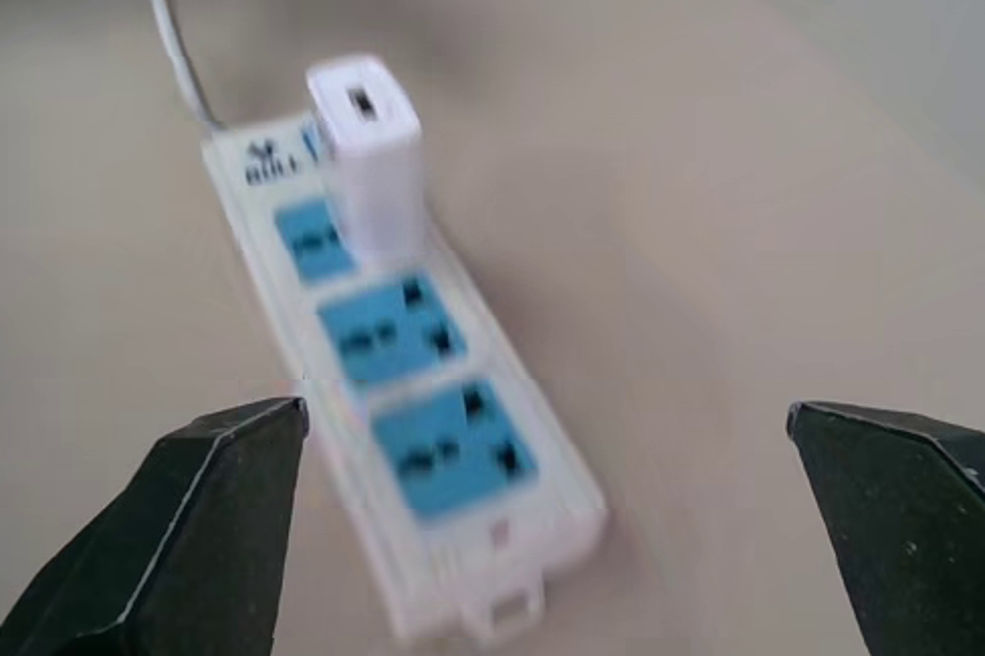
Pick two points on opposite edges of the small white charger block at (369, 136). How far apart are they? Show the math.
Real span ≈ 5.8 cm
Edge pixels: (355, 58), (392, 262)
Span in the image = √((392 − 355)² + (262 − 58)²) = 207 px
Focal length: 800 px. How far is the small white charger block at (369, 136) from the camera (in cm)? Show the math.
Depth = focal length × real span / span in the image = 800 × 5.8 / 207 = 22.4 cm
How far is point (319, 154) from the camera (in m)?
0.27
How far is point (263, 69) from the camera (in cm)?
34.2
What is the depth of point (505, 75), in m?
0.35
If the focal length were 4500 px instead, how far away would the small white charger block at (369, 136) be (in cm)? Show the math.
Depth = focal length × real span / span in the image = 4500 × 5.8 / 207 = 126.1 cm
